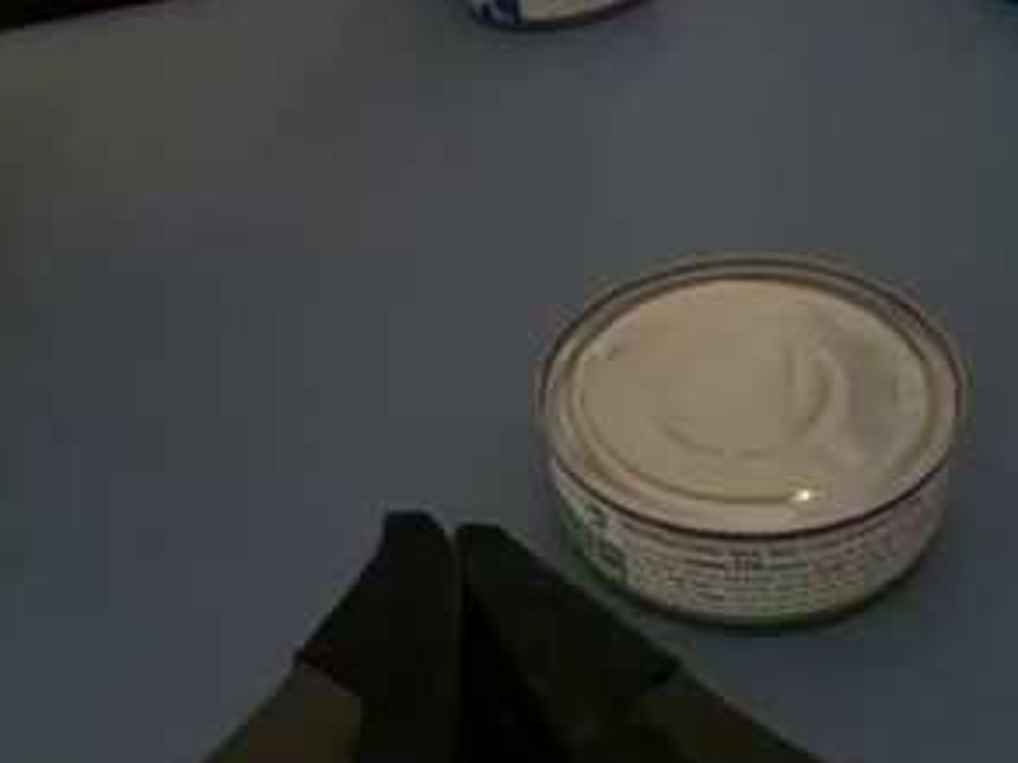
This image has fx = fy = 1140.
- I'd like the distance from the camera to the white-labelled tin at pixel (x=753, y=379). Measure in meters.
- Roughly 0.238m
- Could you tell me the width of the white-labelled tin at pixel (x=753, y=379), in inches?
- Roughly 3.1in
